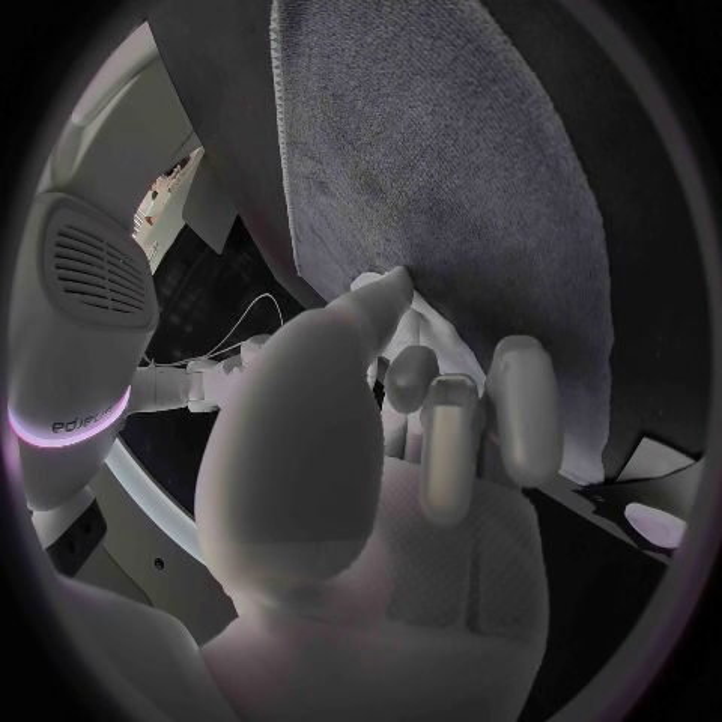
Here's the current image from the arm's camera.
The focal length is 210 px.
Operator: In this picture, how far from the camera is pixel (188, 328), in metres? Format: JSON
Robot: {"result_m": 1.029}
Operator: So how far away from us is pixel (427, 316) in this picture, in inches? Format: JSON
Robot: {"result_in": 5.3}
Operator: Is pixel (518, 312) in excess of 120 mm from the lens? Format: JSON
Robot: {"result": false}
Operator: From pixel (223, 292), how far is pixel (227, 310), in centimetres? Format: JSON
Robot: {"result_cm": 10.3}
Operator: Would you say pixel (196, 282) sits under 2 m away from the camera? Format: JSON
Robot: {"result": true}
